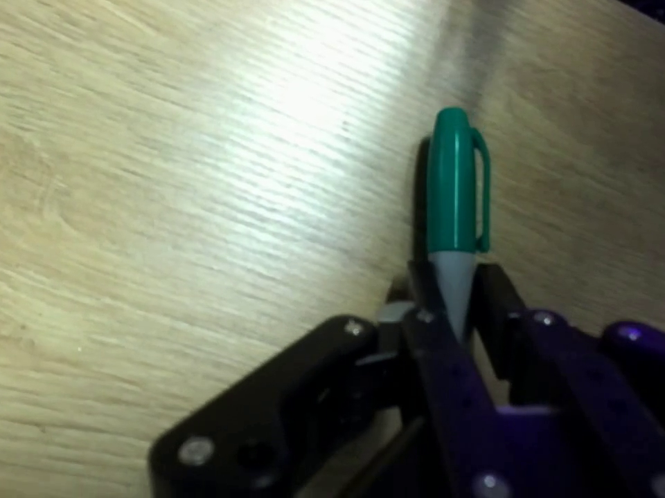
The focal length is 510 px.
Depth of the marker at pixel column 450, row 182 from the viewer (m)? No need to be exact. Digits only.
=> 0.17
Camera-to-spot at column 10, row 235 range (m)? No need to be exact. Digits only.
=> 0.17
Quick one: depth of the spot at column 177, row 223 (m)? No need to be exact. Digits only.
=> 0.18
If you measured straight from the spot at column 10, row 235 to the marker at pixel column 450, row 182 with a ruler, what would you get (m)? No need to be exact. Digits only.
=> 0.15
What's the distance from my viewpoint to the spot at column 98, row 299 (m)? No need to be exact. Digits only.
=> 0.17
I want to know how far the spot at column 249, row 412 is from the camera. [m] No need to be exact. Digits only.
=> 0.10
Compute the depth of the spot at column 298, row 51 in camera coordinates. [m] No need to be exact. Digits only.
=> 0.20
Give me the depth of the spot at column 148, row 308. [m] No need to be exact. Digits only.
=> 0.18
